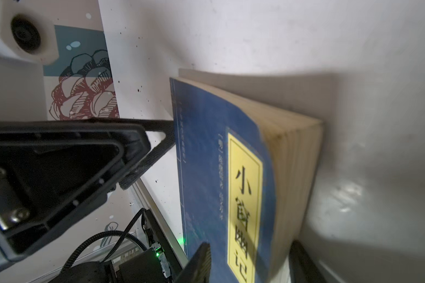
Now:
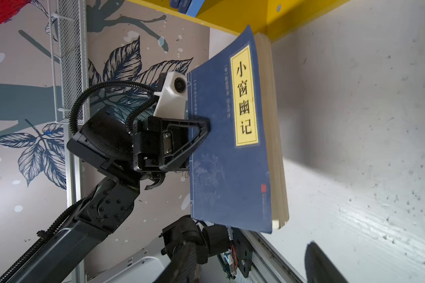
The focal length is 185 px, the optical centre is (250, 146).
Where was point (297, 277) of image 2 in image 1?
out of view
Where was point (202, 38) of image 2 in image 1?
out of view
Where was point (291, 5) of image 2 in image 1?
out of view
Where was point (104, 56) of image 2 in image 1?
out of view
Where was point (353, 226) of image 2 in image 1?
out of view
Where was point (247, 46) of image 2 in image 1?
moved
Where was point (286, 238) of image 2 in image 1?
out of view
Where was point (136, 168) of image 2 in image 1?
moved
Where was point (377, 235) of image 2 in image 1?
out of view
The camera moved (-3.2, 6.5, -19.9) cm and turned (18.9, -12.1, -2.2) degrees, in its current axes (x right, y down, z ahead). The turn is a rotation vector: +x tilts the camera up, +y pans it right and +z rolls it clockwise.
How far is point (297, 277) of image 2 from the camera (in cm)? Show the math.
Match in image 1: out of view, so can't triangulate
Depth ≈ 27.8 cm
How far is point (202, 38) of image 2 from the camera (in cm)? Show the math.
Match in image 1: out of view, so can't triangulate
Depth ≈ 65.2 cm
